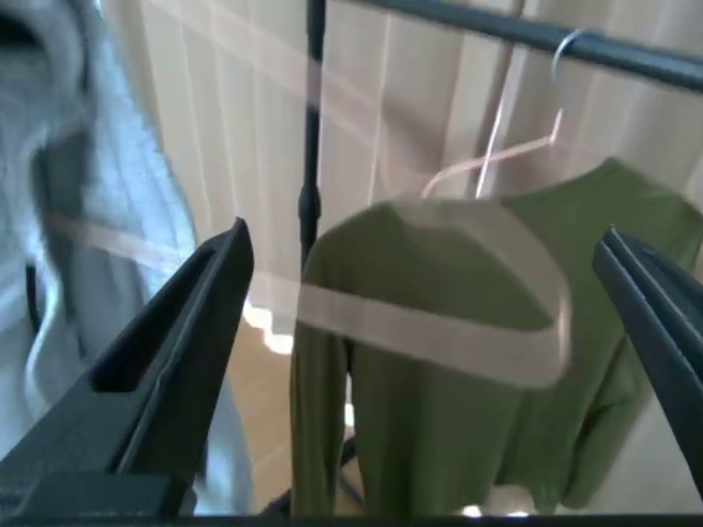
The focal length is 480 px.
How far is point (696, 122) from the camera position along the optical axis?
1.545 ft

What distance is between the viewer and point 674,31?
44.7 centimetres

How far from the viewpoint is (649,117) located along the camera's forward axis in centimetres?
49.7

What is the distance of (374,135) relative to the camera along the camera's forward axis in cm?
76.6

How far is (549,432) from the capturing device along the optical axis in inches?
23.43

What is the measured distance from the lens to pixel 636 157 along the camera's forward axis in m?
0.53

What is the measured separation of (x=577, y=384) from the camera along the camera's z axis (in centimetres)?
54.8

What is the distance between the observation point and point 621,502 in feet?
2.57

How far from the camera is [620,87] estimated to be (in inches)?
19.72
